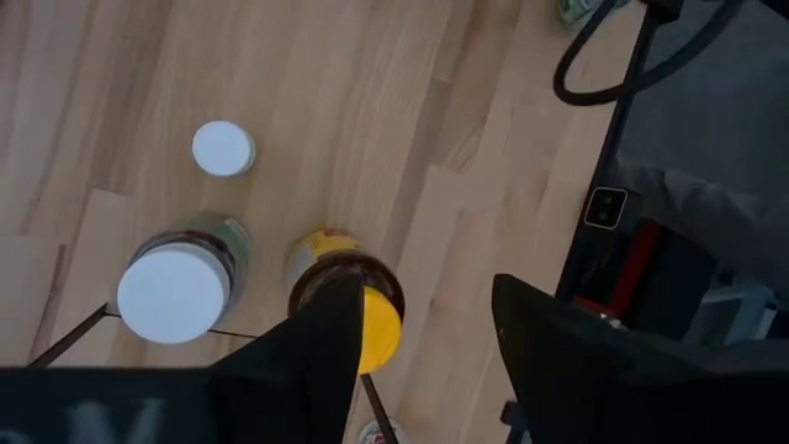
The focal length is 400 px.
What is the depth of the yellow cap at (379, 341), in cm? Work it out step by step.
Real size ≈ 4.0 cm
Opposite edges: (378, 367), (383, 296)
Size in pixels = √((383 - 378)² + (367 - 296)²) = 71 px
Depth = focal length · real size / size in pixels = 400 · 4.0 / 71 = 22.5 cm
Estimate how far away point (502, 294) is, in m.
0.098
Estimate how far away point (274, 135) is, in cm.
35.2
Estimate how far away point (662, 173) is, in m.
1.046
